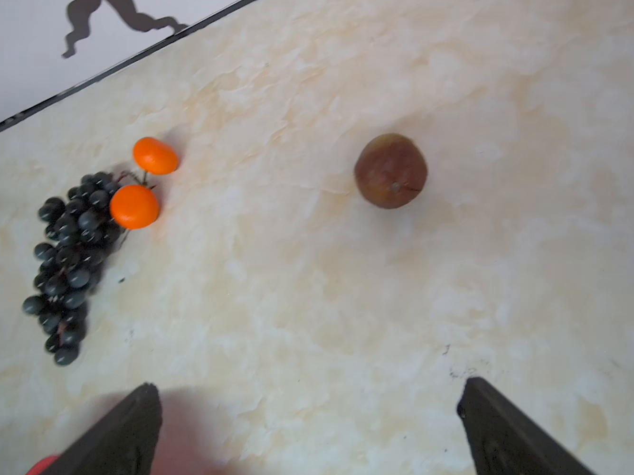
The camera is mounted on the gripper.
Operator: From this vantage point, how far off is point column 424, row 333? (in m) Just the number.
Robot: 0.228
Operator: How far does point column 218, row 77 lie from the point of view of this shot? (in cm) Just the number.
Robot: 36.3
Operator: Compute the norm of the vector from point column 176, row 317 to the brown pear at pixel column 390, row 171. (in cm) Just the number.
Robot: 22.9
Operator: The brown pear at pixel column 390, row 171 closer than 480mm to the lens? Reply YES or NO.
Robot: YES.
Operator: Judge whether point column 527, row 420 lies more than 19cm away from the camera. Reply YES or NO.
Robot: NO.
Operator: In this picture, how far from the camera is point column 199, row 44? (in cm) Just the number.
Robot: 38.9
